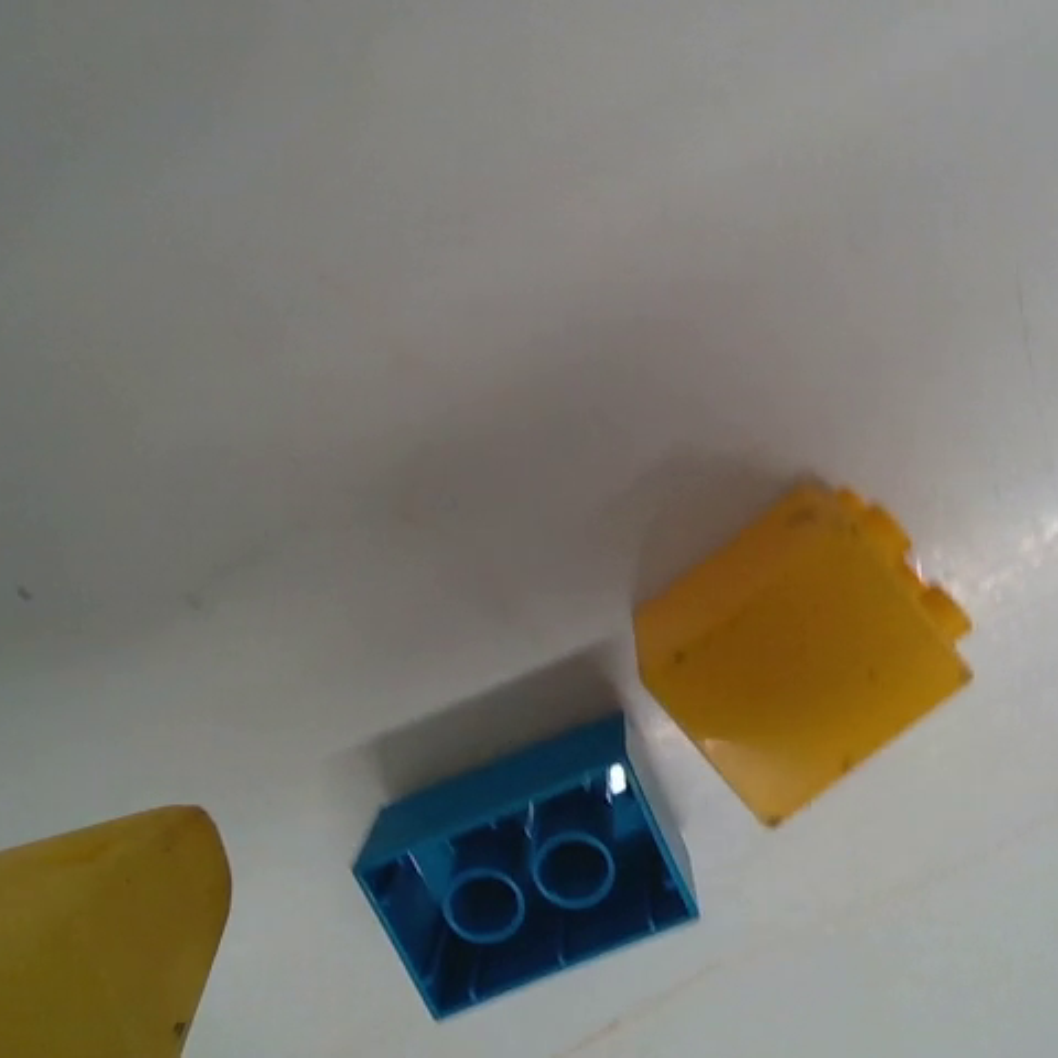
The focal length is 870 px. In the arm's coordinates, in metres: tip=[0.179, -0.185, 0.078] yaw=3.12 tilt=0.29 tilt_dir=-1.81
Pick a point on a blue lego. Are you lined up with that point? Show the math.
Blue lego: at (538, 860)
Going straight down, the gripper lands at: (626, 665)
Error right in the picture ≈ -0.015 m
Error up in the picture ≈ -0.025 m
Picture right, in the arm's axes = (cos(yaw), sin(yaw)) = (cos(3.12), sin(3.12)) = (-1.000, 0.022)
Picture up, in the arm's axes = (-sin(yaw), cos(yaw)) = (-0.022, -1.000)
Move = error right × picture right + error up × picture up = -0.015 × (-1.000, 0.022) + (-0.025) × (-0.022, -1.000) = (0.016, 0.025) m
New position = tip + move = (0.179, -0.185) + (0.016, 0.025) = (0.195, -0.160) m
Length of the move = √(0.016² + 0.025²) = 0.030 m
Lined up (within 0.02 m)? 0.030 ≥ 0.02, so no
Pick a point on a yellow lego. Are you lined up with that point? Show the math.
Yellow lego: at (799, 649)
Going straight down, the gripper lands at: (626, 665)
Error right in the picture ≈ 0.023 m
Error up in the picture ≈ 0.012 m
Picture right, in the arm's axes = (cos(yaw), sin(yaw)) = (cos(3.12), sin(3.12)) = (-1.000, 0.022)
Picture up, in the arm's axes = (-sin(yaw), cos(yaw)) = (-0.022, -1.000)
Move = error right × picture right + error up × picture up = 0.023 × (-1.000, 0.022) + 0.012 × (-0.022, -1.000) = (-0.023, -0.011) m
New position = tip + move = (0.179, -0.185) + (-0.023, -0.011) = (0.156, -0.196) m
Length of the move = √((-0.023)² + (-0.011)²) = 0.025 m
Lined up (within 0.02 m)? 0.025 ≥ 0.02, so no
